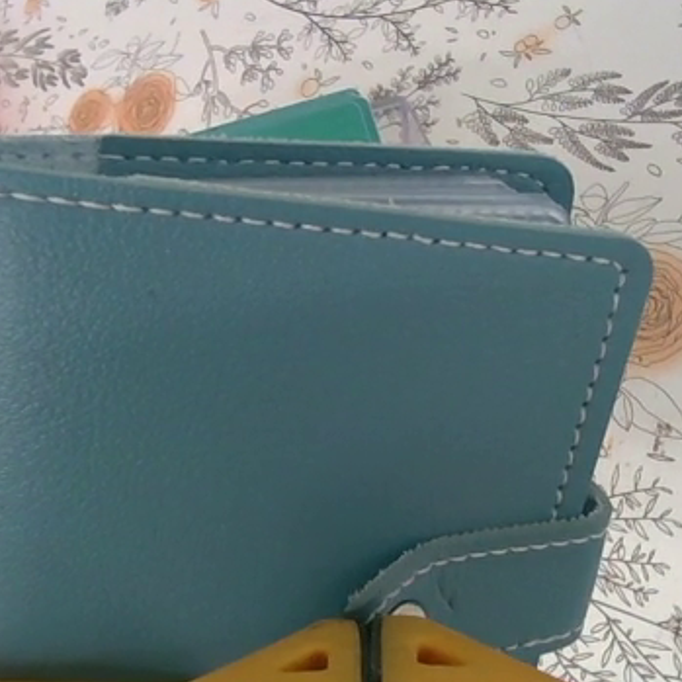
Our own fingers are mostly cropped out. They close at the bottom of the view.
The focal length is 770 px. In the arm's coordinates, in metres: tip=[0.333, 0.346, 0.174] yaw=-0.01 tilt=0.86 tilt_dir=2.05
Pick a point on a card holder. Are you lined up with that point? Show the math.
Card holder: at (264, 401)
Spot straight below the gripper: (627, 619)
Error right in the picture ≈ 0.000 m
Error up in the picture ≈ 0.028 m
Picture right, in the arm's axes = (cos(yaw), sin(yaw)) = (cos(-0.01), sin(-0.01)) = (1.000, -0.010)
Picture up, in the arm's axes = (-sin(yaw), cos(yaw)) = (0.010, 1.000)
Move = error right * picture right + error up * picture up = 0.000 * (1.000, -0.010) + 0.028 * (0.010, 1.000) = (0.000, 0.028) m
Goal = tip + move = (0.333, 0.346) + (0.000, 0.028) = (0.333, 0.374) m
Distance to move = sqrt(0.000^2 + 0.028^2) = 0.028 m
Lined up (within 0.02 m)? 0.028 >= 0.02, so no
